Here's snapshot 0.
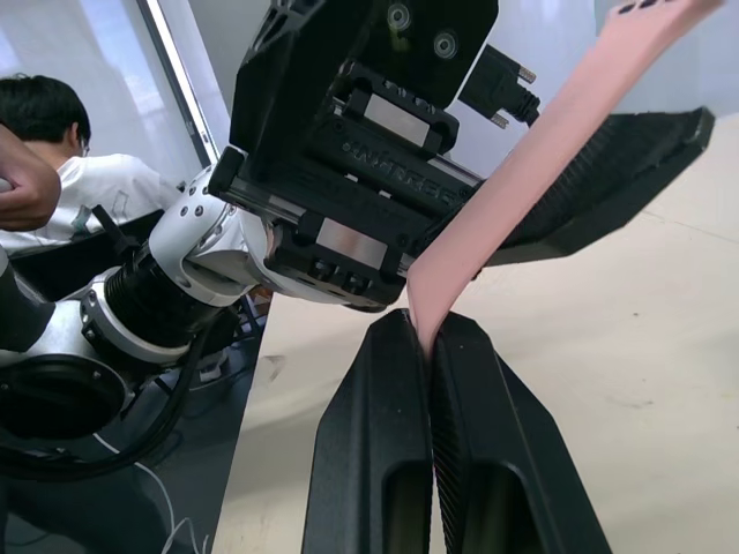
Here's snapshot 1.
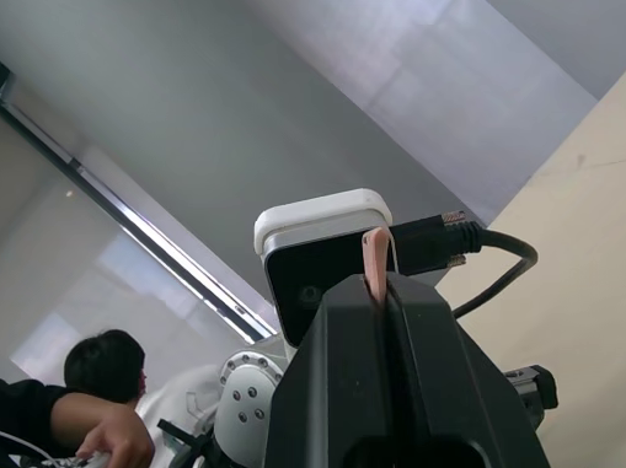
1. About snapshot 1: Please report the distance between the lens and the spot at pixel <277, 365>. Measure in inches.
9.7
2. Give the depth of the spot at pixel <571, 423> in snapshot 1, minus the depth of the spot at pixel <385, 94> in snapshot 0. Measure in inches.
6.0
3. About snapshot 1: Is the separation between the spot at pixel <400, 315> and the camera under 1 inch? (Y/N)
N
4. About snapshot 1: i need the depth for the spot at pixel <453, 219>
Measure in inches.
6.8
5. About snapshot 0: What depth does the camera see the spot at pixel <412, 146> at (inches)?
4.9
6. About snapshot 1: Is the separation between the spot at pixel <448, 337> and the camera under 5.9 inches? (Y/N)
Y
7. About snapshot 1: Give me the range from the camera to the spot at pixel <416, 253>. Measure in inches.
6.6
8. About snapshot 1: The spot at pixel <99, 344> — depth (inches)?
38.9
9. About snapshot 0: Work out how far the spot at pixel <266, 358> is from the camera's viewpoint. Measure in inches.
14.7
